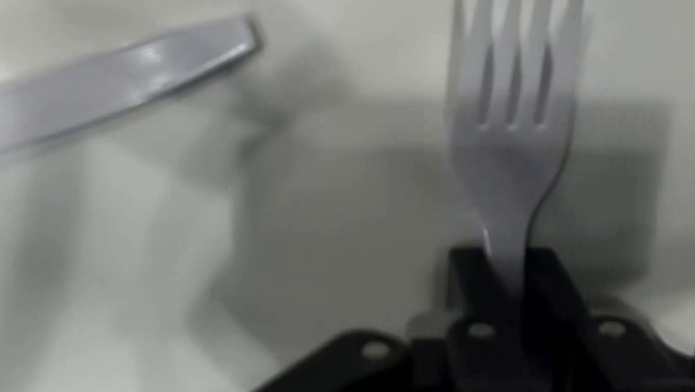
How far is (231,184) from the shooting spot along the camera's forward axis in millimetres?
158

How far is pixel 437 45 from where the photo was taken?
0.151 metres

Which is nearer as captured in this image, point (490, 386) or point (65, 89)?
point (490, 386)

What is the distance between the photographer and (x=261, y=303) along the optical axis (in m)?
0.166

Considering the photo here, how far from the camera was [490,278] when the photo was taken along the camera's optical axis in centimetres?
15.2

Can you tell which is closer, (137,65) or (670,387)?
(670,387)

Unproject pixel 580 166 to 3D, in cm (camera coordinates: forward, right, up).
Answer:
(15.9, 5.0, 0.6)

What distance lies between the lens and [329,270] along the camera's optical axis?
16.4cm

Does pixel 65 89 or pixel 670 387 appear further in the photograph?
pixel 65 89

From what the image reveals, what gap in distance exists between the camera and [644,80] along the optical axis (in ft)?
0.505

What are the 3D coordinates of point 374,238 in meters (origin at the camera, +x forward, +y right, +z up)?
(0.162, 0.006, -0.009)

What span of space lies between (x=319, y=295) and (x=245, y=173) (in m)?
0.031

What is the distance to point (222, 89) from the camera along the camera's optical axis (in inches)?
6.02

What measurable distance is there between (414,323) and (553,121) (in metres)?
0.052

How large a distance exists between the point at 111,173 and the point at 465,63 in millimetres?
76

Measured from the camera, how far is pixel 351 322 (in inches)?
6.60

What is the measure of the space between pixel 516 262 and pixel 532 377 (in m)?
0.056

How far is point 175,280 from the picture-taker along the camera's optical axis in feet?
0.539

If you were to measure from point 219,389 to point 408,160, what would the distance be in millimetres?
68

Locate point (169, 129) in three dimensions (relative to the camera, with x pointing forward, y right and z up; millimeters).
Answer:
(155, -36, 13)

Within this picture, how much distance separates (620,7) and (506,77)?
0.026 metres
